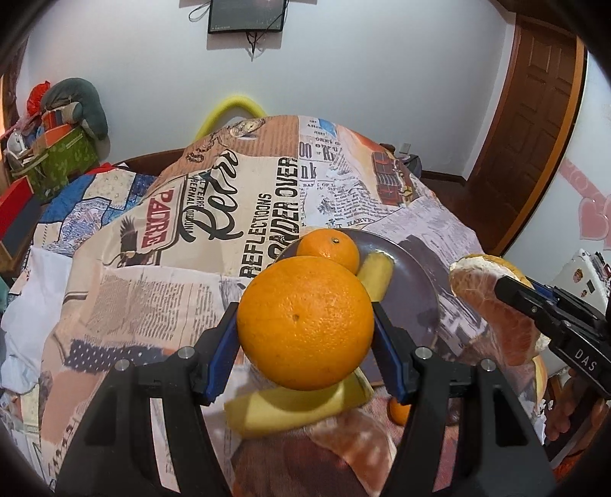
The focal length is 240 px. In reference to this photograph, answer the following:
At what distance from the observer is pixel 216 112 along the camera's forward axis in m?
1.127

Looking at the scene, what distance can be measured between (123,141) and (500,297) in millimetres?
1765

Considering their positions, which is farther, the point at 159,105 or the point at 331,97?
the point at 331,97

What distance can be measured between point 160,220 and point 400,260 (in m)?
0.342

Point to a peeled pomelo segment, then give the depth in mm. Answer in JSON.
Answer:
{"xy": [355, 444], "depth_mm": 131}

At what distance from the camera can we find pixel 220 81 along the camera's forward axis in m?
1.024

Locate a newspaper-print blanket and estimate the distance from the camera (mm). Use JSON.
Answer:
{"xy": [191, 237], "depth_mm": 280}

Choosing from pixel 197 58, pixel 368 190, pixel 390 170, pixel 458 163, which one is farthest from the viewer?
pixel 458 163

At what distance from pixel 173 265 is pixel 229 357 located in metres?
0.194

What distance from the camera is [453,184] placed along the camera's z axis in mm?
1968

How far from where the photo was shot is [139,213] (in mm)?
288

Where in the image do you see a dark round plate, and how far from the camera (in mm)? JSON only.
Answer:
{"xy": [416, 291], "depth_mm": 255}

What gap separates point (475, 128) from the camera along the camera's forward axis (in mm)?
1561

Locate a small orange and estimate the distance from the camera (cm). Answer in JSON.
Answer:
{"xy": [399, 413], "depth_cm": 14.7}

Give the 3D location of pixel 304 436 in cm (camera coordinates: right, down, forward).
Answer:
(-0.2, 15.2, 14.3)

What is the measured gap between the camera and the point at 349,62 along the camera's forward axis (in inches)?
43.02

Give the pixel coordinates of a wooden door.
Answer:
(523, 134)

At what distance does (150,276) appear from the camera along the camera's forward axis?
0.221m

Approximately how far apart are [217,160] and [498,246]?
1.513 metres

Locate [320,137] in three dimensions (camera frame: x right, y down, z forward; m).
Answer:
(0.037, -0.282, 0.561)

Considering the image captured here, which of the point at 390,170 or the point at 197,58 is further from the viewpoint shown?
the point at 197,58

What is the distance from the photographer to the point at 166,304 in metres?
0.203
